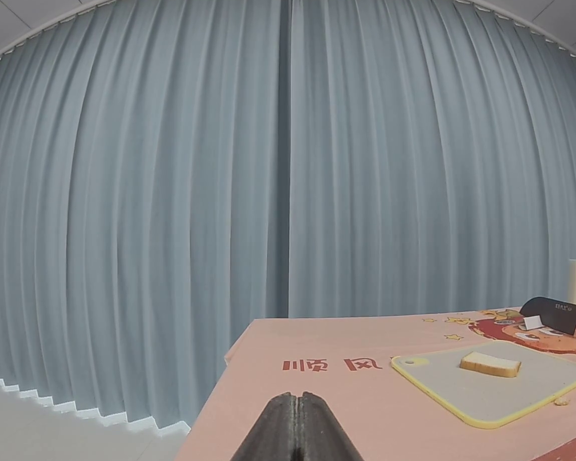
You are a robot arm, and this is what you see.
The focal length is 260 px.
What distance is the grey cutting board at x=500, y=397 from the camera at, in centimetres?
approximately 20.1 cm
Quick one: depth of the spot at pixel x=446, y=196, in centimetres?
approximately 122.3 cm
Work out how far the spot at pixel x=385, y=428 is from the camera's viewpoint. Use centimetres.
approximately 18.9 cm
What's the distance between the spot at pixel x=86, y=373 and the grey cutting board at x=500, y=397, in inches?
approximately 70.5 in
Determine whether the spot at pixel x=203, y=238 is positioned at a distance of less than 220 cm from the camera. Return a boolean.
true
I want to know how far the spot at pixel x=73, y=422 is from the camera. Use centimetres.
approximately 97.9 cm
